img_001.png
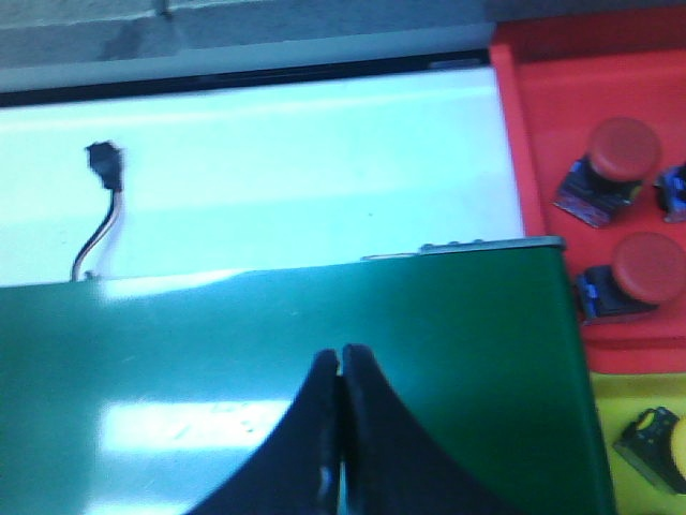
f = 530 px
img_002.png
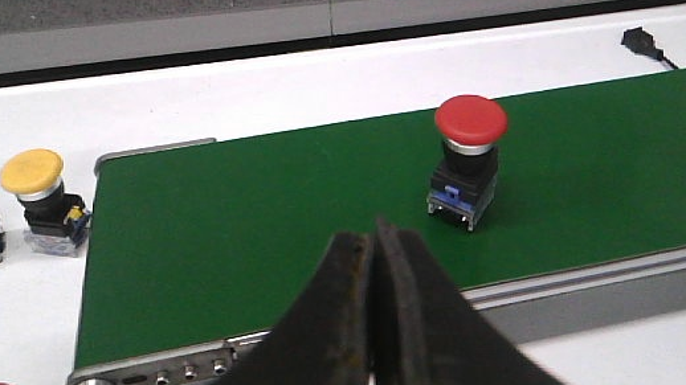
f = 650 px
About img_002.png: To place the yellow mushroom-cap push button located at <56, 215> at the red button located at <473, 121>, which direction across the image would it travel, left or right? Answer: right
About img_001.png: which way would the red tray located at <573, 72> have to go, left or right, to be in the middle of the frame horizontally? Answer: left
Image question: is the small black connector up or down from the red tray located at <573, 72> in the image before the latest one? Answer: down
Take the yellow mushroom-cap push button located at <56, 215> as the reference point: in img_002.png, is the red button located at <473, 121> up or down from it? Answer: up
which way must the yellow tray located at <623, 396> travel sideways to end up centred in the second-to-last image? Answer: left
